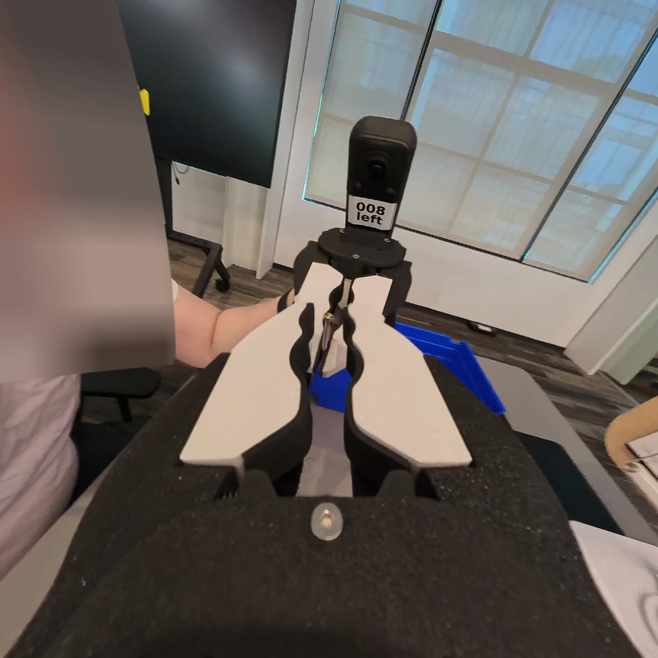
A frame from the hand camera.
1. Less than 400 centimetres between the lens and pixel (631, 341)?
yes
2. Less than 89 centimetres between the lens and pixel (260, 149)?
no
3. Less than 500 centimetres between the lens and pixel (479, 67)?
yes
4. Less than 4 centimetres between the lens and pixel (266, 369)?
no
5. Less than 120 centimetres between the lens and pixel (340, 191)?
no
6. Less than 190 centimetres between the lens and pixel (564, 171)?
no
